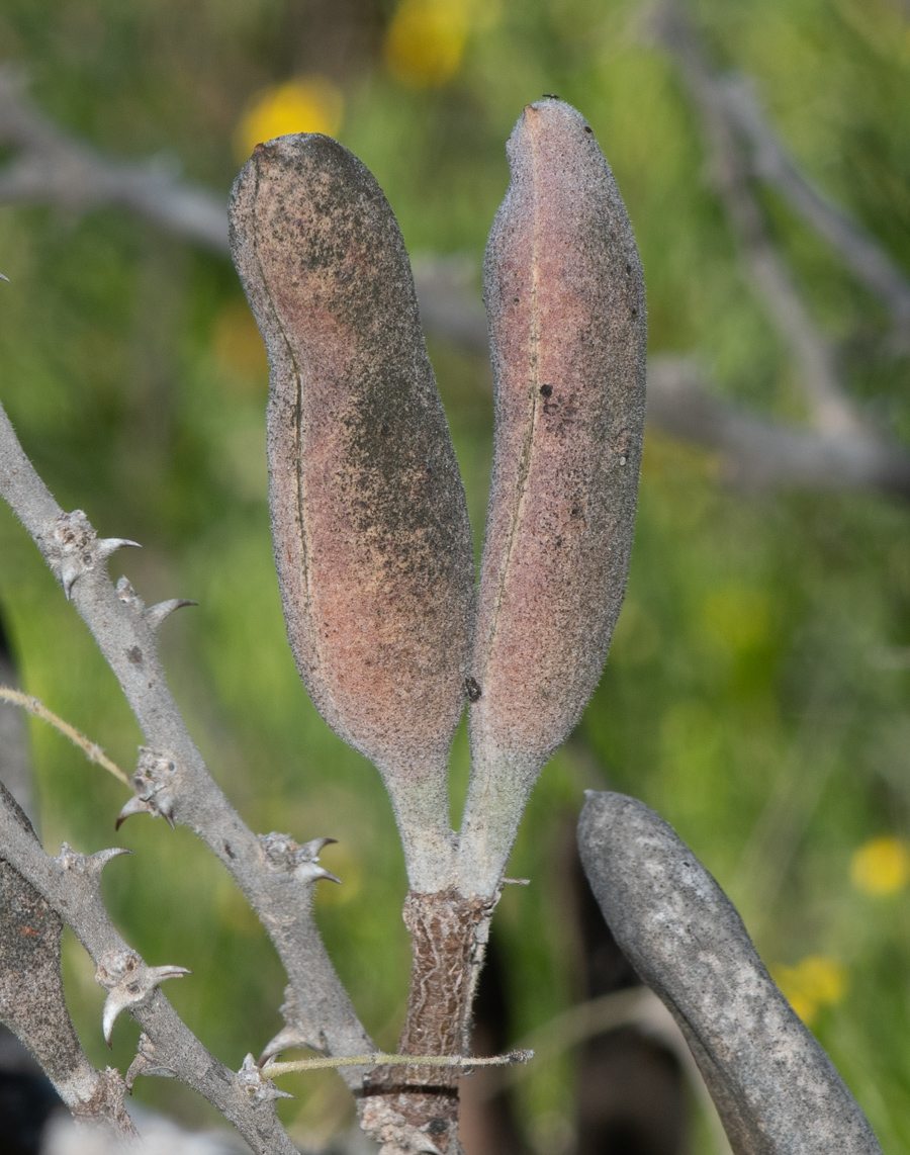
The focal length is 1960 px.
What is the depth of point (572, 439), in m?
0.24
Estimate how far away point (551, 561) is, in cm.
24.0
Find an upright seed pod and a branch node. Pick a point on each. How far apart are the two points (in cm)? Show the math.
Upright seed pod: at (552, 468), depth ≈ 23.9 cm
Branch node: at (78, 549), depth ≈ 23.1 cm
Gap across the image ≈ 5.7 cm
Depth gap = 23.9 − 23.1 = 0.8 cm
Distance = √(gap across the image² + depth gap²) = √(5.7² + 0.8²) = 5.8 cm
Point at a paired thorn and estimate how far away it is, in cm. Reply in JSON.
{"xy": [128, 983], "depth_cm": 23.1}
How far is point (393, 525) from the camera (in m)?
0.23
